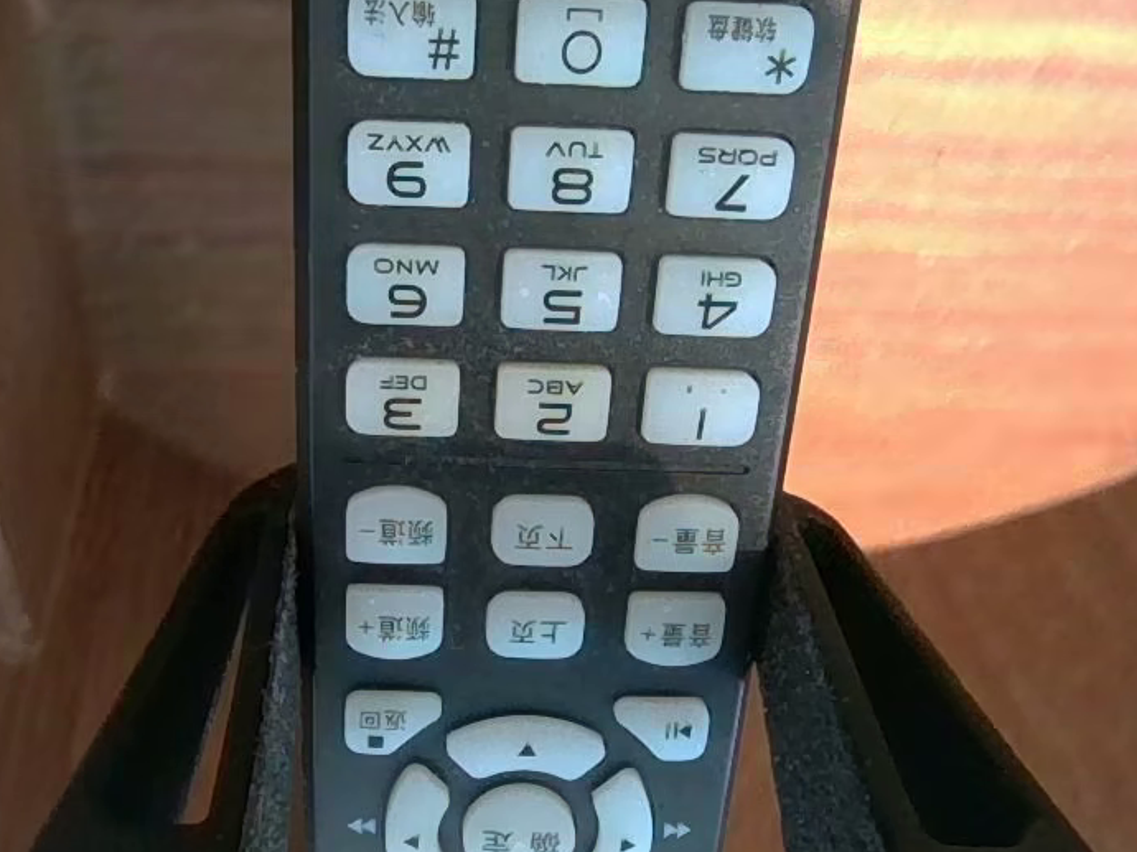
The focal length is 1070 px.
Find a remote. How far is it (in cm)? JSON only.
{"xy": [567, 96], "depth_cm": 10.3}
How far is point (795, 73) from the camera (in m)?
0.10
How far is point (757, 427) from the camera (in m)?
0.11
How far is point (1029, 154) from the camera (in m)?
0.19
